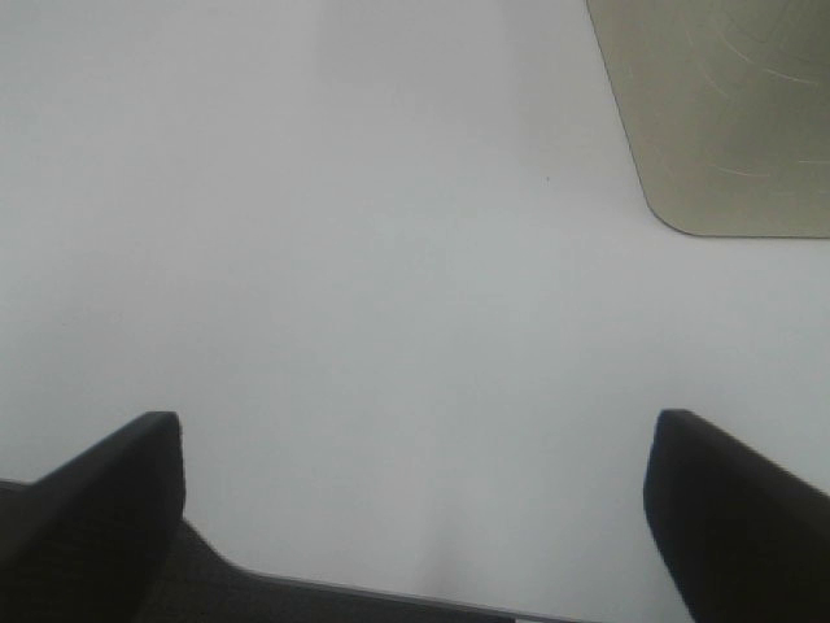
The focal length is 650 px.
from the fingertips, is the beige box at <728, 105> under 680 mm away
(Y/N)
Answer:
Y
